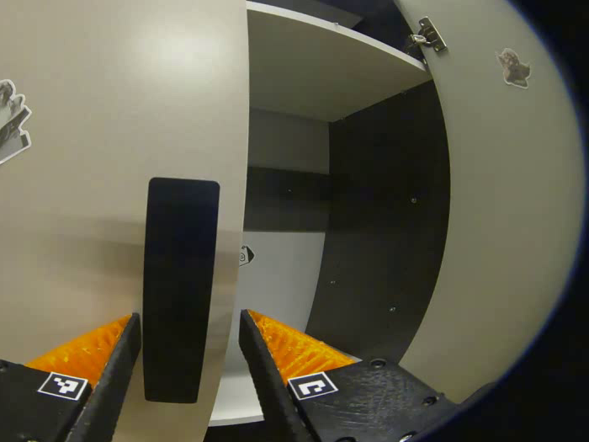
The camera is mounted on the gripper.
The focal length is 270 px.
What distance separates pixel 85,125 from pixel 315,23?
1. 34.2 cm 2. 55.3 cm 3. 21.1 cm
3

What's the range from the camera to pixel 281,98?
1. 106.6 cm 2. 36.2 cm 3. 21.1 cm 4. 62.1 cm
2

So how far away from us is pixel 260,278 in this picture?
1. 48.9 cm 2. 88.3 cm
1

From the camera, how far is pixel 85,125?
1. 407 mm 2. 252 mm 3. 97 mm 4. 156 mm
3

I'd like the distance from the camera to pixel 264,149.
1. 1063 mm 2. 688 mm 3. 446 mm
3

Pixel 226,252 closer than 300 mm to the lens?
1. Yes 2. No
1

